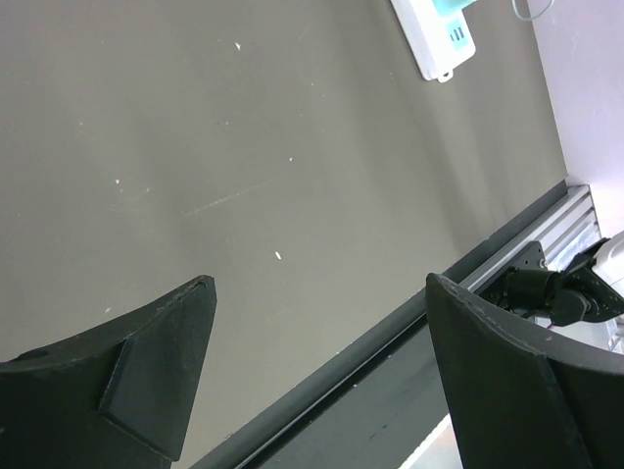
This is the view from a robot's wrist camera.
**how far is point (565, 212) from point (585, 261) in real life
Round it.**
Roughly 0.26 meters in a straight line.

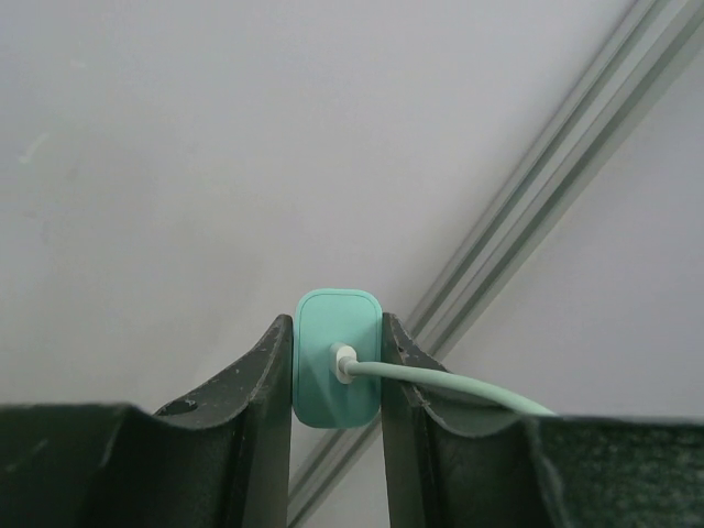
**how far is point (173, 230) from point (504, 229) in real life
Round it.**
Roughly 0.23 meters in a straight line.

